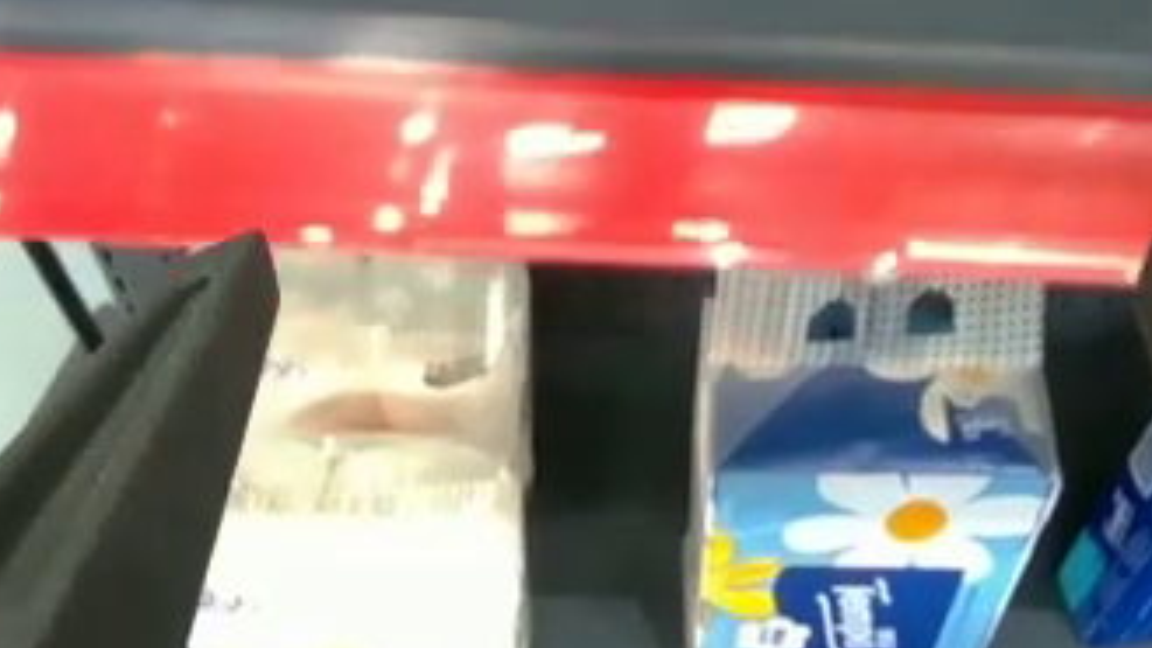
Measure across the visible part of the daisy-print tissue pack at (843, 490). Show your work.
Physical size ≈ 13.7 cm
Edges: (698, 484), (1052, 500)
Size in the image = sqrt((1052 - 698)^2 + (500 - 484)^2) = 354 px
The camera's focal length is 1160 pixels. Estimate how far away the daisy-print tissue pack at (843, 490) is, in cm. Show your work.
Distance = focal length * physical size / size in the image = 1160 * 13.7 / 354 = 44.9 cm
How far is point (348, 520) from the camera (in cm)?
47.6
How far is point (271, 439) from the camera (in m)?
0.51
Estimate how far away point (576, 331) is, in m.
0.74
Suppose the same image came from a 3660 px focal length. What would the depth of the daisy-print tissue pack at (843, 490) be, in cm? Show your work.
Distance = focal length * physical size / size in the image = 3660 * 13.7 / 354 = 141.6 cm
